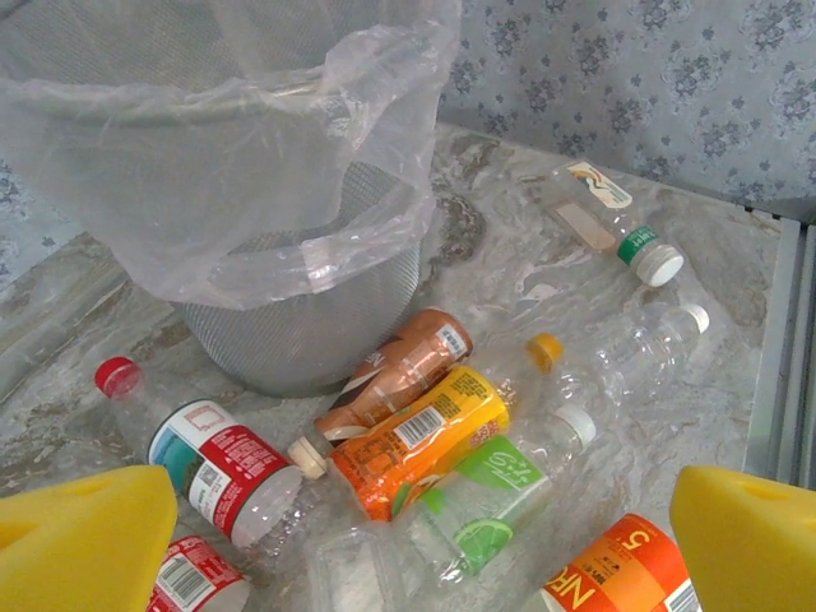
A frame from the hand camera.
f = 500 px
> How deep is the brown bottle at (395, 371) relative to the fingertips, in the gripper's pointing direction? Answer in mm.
253 mm
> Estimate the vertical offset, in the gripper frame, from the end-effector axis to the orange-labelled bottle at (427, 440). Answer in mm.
Down 158 mm
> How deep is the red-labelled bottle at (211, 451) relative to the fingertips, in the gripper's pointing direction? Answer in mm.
191 mm
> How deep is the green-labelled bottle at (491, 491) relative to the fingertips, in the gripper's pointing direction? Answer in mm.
169 mm
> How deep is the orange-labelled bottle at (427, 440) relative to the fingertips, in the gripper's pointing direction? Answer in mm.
200 mm
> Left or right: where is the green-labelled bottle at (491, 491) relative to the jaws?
Right
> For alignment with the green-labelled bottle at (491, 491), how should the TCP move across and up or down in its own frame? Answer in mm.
Right 46 mm, then down 173 mm
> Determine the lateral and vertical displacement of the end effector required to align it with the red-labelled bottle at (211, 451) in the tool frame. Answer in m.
Left 0.141 m, then down 0.162 m
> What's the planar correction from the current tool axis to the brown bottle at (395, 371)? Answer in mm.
Left 18 mm, then down 136 mm
